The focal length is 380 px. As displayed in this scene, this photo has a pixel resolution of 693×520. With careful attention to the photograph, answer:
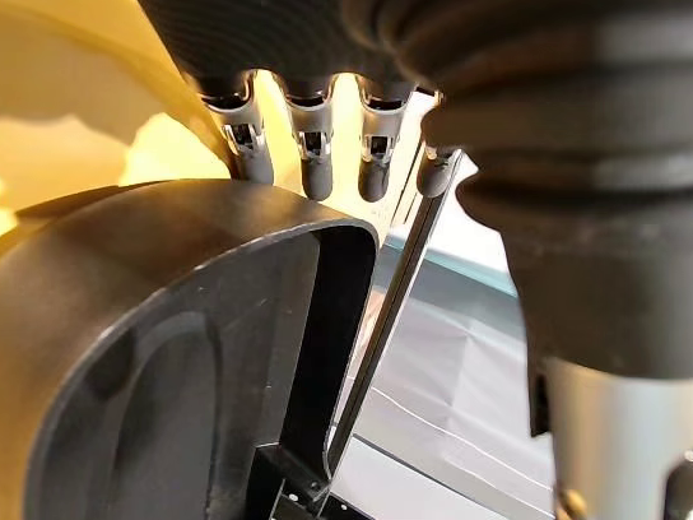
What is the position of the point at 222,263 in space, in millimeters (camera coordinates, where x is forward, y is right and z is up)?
(97, -31, -1)

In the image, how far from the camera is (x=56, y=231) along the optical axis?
0.333 ft

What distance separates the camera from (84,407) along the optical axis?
118mm

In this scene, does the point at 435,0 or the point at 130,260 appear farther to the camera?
the point at 130,260

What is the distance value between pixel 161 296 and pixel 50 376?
2.5 cm

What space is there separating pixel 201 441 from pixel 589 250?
223 millimetres

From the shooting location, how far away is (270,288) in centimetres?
20.1

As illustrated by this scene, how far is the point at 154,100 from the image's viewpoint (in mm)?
114

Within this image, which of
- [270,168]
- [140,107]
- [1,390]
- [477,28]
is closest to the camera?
[477,28]

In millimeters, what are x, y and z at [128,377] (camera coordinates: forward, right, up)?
(132, -74, -40)

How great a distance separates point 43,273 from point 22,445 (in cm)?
3.9

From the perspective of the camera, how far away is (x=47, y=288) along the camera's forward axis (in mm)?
90

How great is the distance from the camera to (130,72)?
10.3 centimetres

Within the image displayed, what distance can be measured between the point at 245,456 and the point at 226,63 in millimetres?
268

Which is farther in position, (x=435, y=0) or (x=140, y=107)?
(x=140, y=107)

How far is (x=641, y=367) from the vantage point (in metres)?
0.046

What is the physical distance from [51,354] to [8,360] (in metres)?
0.013

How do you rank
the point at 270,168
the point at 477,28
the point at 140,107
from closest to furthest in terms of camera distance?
1. the point at 477,28
2. the point at 140,107
3. the point at 270,168

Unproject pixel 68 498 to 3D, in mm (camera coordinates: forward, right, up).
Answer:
(123, -88, -76)

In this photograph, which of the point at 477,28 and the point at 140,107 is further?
the point at 140,107

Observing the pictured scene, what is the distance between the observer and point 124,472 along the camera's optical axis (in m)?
0.155

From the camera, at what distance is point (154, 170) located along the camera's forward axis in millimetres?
125

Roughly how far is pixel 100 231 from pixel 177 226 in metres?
0.019
